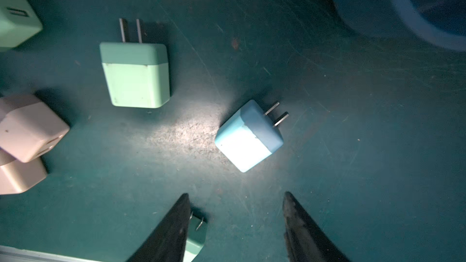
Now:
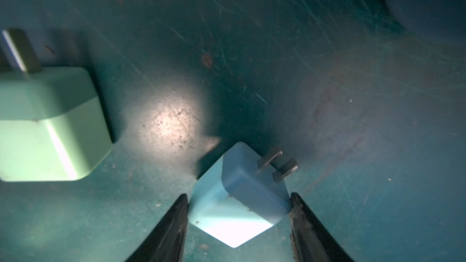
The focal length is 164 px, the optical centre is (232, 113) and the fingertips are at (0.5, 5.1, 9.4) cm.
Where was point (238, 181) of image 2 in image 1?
[251, 115]
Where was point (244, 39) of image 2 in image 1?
[258, 32]
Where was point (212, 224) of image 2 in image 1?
[230, 147]
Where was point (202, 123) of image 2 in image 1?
[228, 85]
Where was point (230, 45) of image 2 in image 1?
[249, 35]
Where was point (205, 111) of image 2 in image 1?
[231, 78]
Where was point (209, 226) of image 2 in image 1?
[228, 149]
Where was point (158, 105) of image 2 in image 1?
[203, 72]
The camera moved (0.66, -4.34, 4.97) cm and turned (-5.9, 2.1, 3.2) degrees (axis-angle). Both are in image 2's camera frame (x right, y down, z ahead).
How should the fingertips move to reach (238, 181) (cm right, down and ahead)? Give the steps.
Same point in image 1: (251, 115)
Lens distortion: small
Without the rotation = (251, 115) rotated by (5.9, -2.1, -3.2) degrees = (245, 97)
Shift in y = 97 − 181 = -84 px
Pixels from centre = 97 − 113 = -16 px
Depth = (focal length × move down − pixels from centre × move ahead) ÷ shift = (164 × (-4.34) − (-16) × 4.97) ÷ (-84) = (-711.76 − (-79.52)) ÷ (-84) = -632.24 ÷ (-84) = 7.5 cm
Right of the camera ≈ 0.3 cm
Down from the camera ≈ 2.9 cm
Offset = (right, down, depth) − fingertips = (0.3, 2.9, 7.5) − (0.5, 5.1, 9.4) = (-0.2, -2.2, -1.9) cm
Would the fingertips close on that exact spot? no
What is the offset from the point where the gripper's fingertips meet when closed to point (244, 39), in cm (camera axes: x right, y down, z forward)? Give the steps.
Same point in image 1: (258, 32)
Lens distortion: small, but non-square pixels can throw off triangulation
Estimated depth ≈ 8.0 cm
Right of the camera ≈ 0.6 cm
Down from the camera ≈ -3.4 cm
Offset = (right, down, depth) − fingertips = (0.6, -3.4, 8.0) − (0.5, 5.1, 9.4) = (0.1, -8.5, -1.4) cm
Would the fingertips close on that exact spot? no
